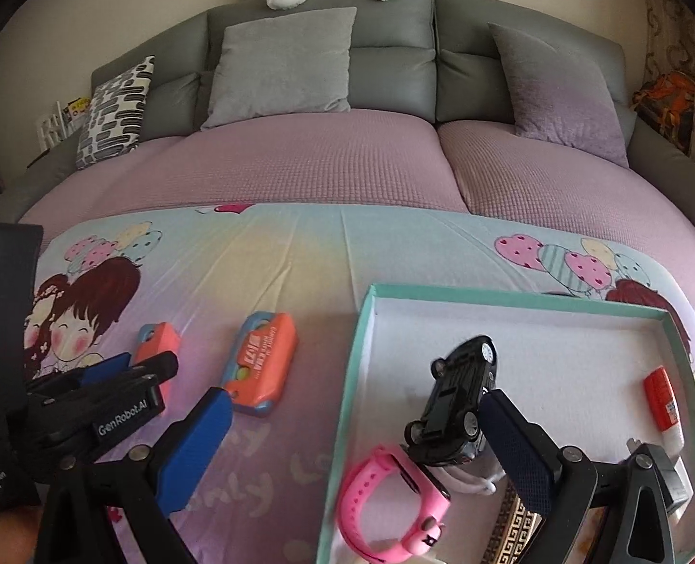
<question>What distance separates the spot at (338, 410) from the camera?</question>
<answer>~167 millimeters</answer>
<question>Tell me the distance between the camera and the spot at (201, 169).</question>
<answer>~465 millimeters</answer>
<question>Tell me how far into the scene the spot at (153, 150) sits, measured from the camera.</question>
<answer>~733 millimeters</answer>
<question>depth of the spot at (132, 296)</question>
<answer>~239 millimeters</answer>
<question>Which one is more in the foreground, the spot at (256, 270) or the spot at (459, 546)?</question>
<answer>The spot at (459, 546)</answer>
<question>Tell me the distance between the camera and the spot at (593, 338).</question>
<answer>~176 millimeters</answer>
